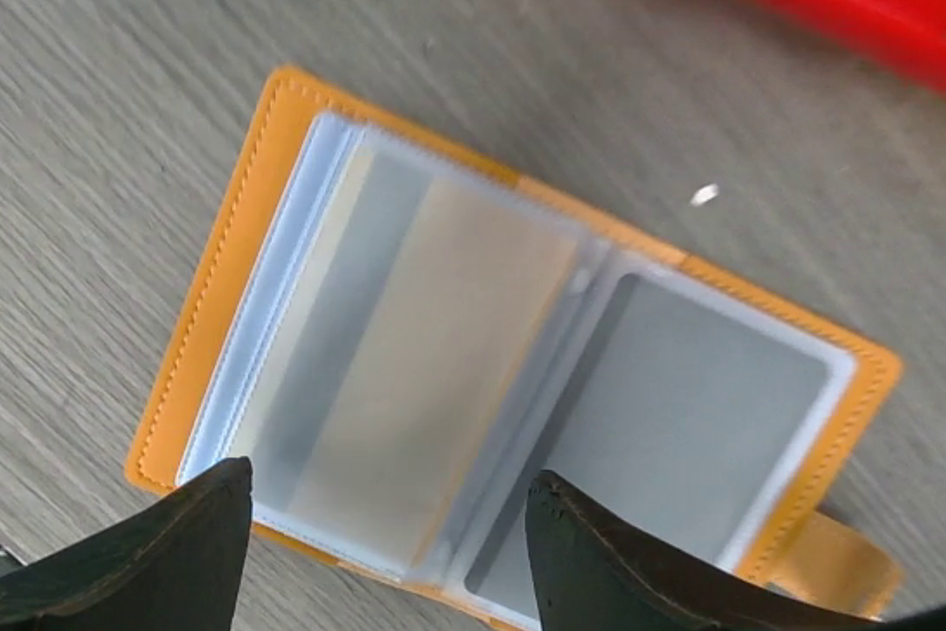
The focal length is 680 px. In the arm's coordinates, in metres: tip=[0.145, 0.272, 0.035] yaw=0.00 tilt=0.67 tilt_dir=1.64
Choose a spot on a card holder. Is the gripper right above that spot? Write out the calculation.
Card holder: at (416, 328)
Where the gripper would land: (388, 465)
Offset right in the picture ≈ 0.006 m
Offset up in the picture ≈ 0.033 m
Picture right, in the arm's axes = (cos(yaw), sin(yaw)) = (cos(0.00), sin(0.00)) = (1.000, 0.000)
Picture up, in the arm's axes = (-sin(yaw), cos(yaw)) = (0.000, 1.000)
Move = offset right × picture right + offset up × picture up = 0.006 × (1.000, 0.000) + 0.033 × (0.000, 1.000) = (0.006, 0.033) m
New position = tip + move = (0.145, 0.272) + (0.006, 0.033) = (0.151, 0.305) m
Distance to move = √(0.006² + 0.033²) = 0.034 m
Lined up (within 0.02 m)? 0.034 ≥ 0.02, so no
